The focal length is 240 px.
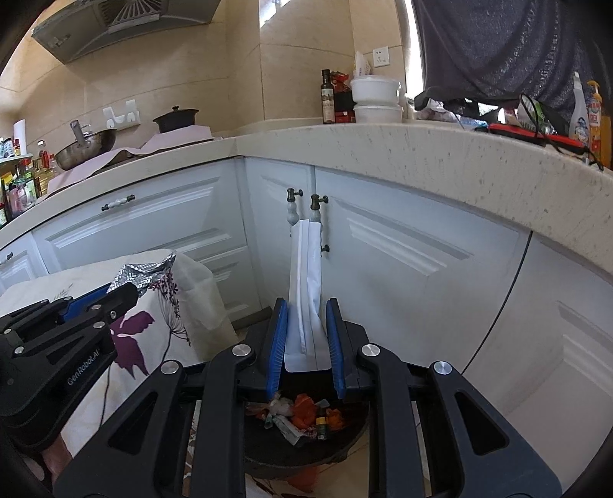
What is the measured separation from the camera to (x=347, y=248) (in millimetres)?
381

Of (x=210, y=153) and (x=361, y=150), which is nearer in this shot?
(x=361, y=150)

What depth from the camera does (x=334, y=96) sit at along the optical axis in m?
0.725

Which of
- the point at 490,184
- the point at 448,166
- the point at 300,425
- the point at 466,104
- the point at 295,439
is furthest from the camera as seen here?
the point at 466,104

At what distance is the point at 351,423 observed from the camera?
33.1 centimetres

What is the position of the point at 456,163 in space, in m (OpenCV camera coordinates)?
(0.121, -0.068, 0.156)

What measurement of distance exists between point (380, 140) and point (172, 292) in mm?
377

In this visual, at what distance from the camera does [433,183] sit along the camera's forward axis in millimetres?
184

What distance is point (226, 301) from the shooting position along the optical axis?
0.870 metres

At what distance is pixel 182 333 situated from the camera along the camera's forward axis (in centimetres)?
33.7

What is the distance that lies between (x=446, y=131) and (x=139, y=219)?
76.1 cm

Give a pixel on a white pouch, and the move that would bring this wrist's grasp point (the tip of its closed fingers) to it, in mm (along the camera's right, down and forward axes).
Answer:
(304, 276), offset (-3, -20, 1)

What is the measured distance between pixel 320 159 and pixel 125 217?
0.615 metres

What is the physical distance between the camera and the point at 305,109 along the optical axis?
2.619 ft

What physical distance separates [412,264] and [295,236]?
18.7cm

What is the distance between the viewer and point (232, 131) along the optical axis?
1.086 metres

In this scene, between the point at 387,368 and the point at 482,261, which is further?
the point at 482,261

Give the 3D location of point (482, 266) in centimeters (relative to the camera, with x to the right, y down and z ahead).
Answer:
(17.3, 1.9, 18.6)
